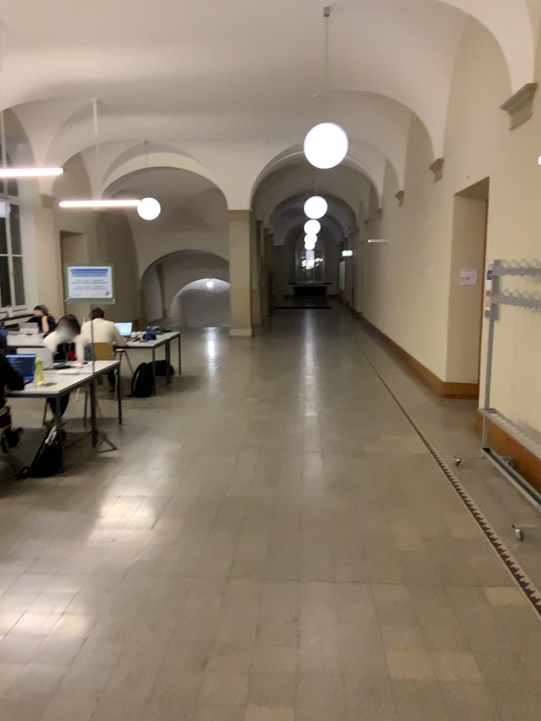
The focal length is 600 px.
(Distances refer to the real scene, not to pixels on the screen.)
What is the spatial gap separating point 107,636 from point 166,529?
1.17 meters

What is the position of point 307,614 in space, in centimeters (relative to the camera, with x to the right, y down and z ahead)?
(19, 132, 302)

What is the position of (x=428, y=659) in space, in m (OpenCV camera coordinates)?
(0.71, 1.37, 2.67)

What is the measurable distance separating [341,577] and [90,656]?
55.4 inches

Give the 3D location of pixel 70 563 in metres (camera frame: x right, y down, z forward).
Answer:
(-1.18, 1.25, 3.53)

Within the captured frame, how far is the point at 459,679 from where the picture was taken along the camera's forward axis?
254 centimetres

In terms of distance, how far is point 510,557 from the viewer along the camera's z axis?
11.8 feet

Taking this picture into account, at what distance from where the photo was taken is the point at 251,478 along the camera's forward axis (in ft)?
16.0

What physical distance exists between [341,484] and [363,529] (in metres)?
0.78

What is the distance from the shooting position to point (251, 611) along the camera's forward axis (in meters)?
3.05

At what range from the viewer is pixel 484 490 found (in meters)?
4.60

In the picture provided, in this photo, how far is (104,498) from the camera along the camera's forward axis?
4.50m

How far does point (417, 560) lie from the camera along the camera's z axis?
11.7 ft

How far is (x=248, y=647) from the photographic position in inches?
109

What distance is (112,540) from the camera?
12.5 feet
